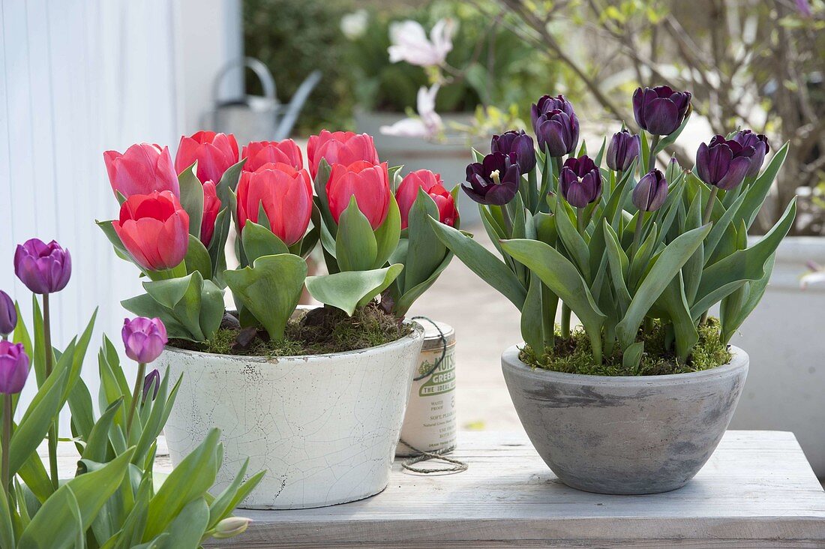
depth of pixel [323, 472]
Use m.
1.3
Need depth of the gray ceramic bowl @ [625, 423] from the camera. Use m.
1.3
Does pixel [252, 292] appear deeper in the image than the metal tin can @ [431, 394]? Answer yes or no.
no
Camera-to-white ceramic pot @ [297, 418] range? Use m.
1.3
